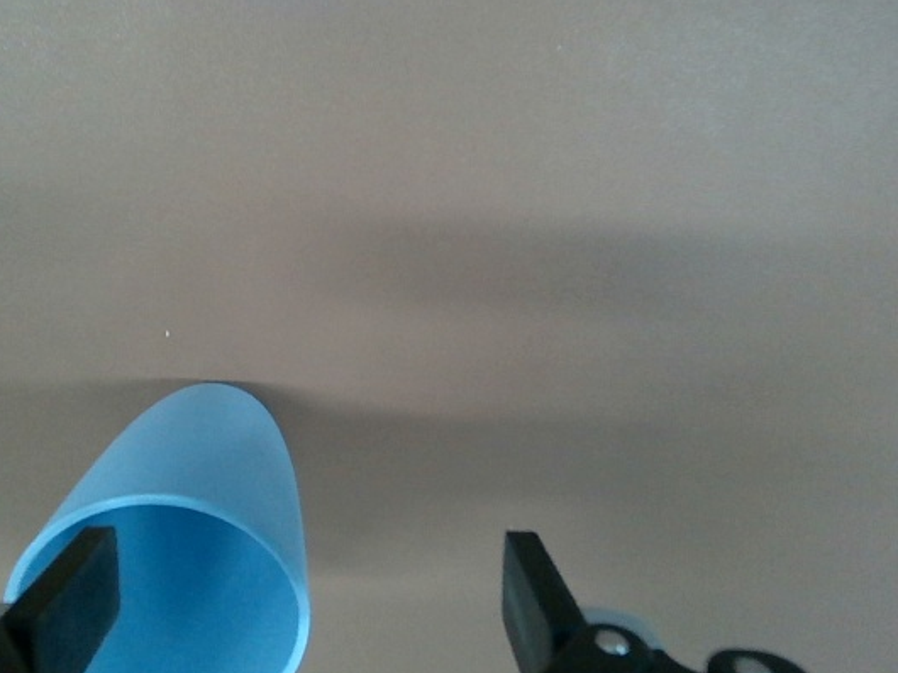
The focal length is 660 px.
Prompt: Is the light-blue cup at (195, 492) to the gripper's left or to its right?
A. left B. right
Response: A.

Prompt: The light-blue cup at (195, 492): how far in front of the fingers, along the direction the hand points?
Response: 1.1 cm

